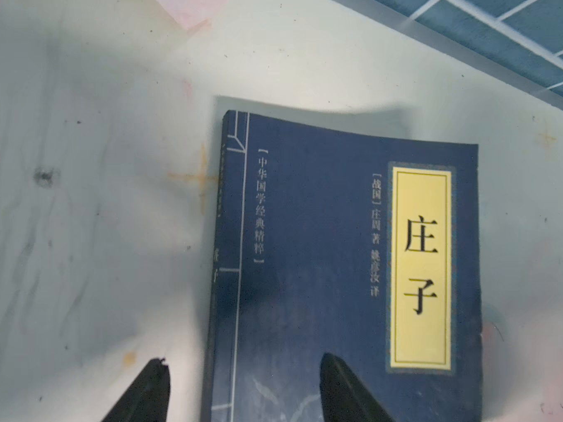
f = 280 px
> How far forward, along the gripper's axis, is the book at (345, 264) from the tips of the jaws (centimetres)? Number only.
4.3
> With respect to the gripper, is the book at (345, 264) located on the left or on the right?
right
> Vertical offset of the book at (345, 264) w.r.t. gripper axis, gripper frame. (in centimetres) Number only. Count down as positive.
-0.4
